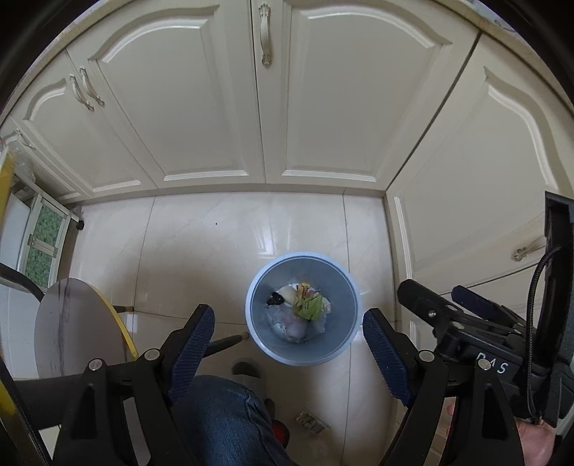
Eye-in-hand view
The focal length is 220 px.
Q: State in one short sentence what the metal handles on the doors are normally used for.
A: They are used for pulling the doors open and shut.
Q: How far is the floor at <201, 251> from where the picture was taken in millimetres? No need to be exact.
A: About 771 millimetres.
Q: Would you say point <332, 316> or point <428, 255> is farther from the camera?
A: Point <332, 316> is the farther one.
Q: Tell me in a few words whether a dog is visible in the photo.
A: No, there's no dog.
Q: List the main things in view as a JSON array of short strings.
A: ["white cupboard doors", "metal handles", "tiled floor", "round blue bin", "rubbish", "black gripper", "blue jeans"]
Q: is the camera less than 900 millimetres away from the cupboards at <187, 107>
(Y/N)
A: Y
